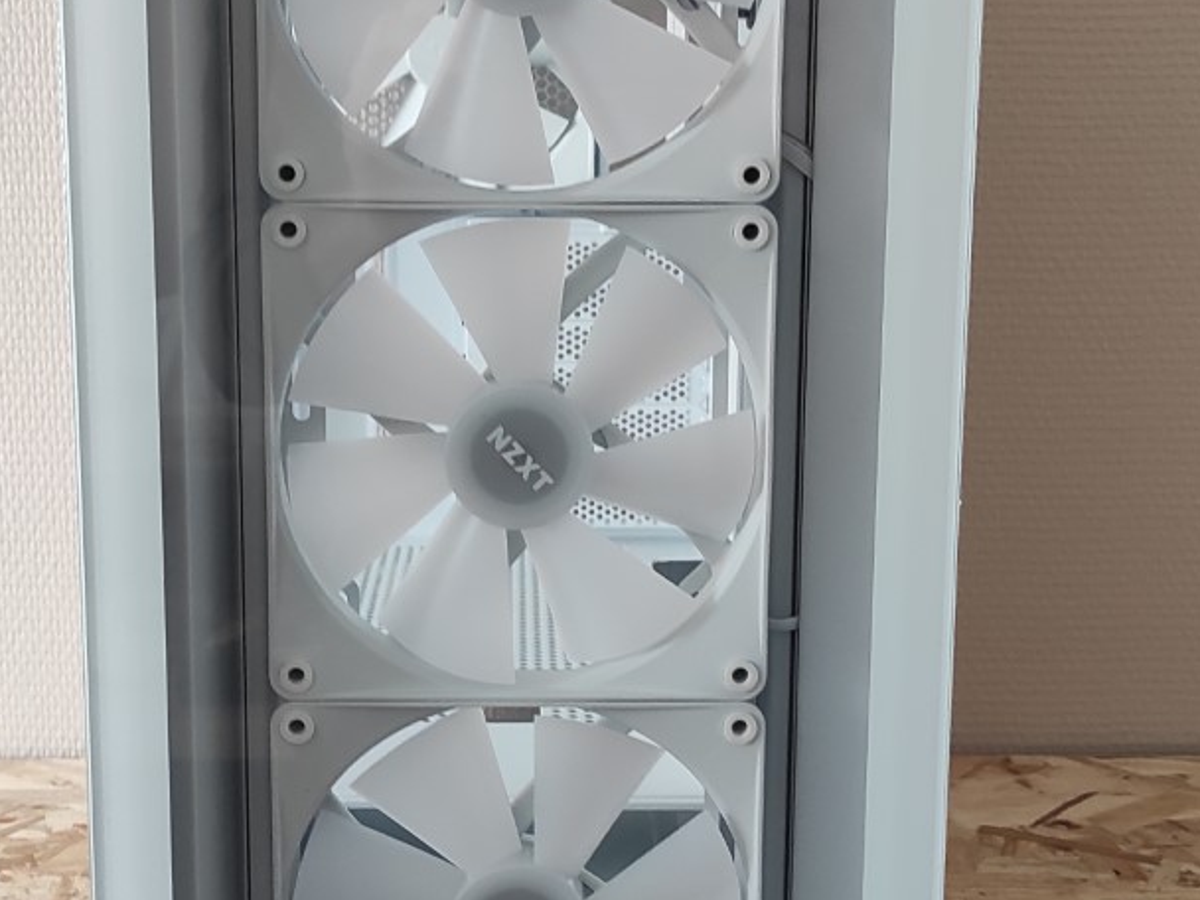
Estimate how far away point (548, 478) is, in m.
0.56
